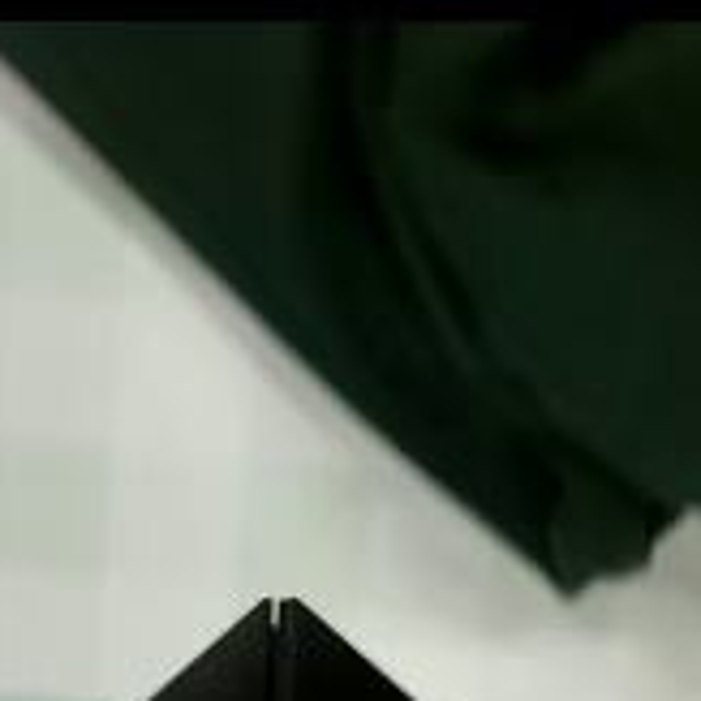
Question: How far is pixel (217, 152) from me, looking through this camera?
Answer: 28.7 cm

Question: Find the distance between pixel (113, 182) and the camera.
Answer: 28.7 cm

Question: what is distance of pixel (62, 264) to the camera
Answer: 28.8 cm

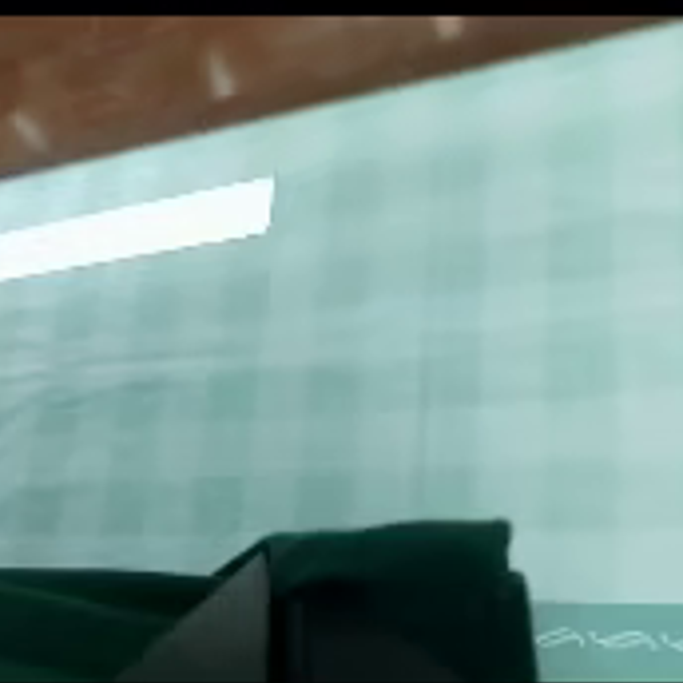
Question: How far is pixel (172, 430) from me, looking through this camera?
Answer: 63.6 cm

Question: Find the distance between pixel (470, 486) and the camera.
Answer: 53.8 cm

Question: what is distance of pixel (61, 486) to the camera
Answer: 65.4 cm

